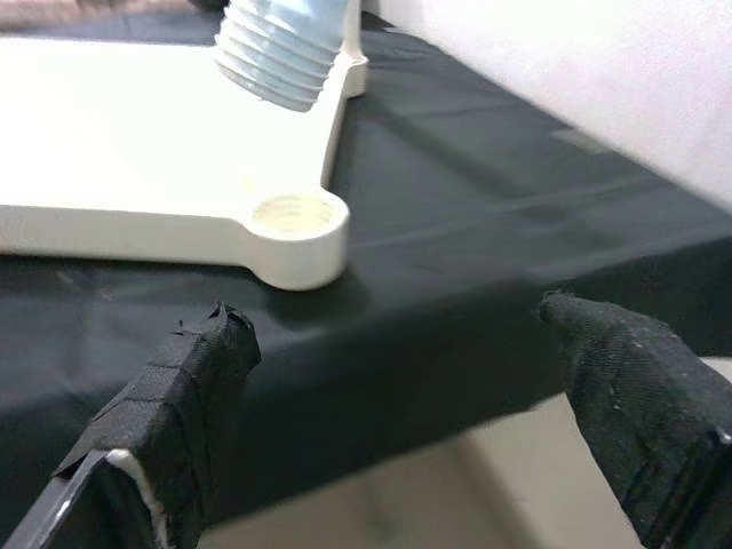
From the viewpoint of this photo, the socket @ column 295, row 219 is 25 centimeters away.
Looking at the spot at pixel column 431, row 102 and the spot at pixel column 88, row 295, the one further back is the spot at pixel column 431, row 102.
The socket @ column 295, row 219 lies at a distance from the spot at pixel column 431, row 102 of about 32 centimeters.
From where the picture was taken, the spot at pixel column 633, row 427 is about 7 centimeters away.
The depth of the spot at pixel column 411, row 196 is 34 centimeters.
